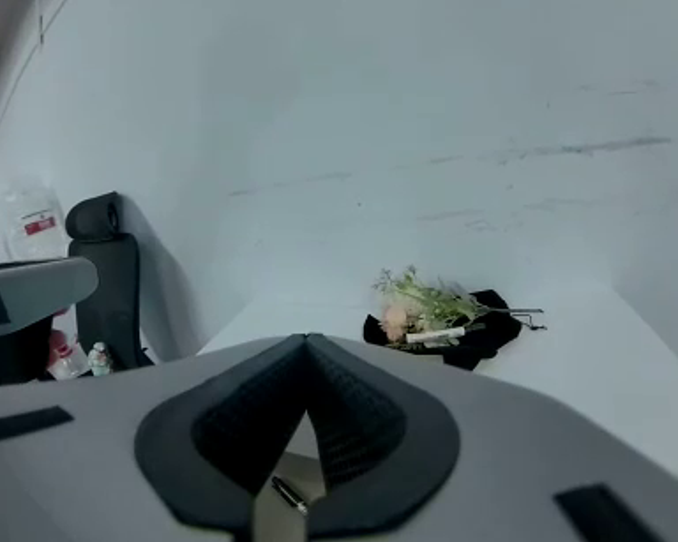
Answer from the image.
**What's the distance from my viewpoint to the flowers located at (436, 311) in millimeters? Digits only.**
500

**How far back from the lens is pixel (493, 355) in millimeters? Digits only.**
437

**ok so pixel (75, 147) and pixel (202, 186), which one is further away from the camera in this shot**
pixel (75, 147)

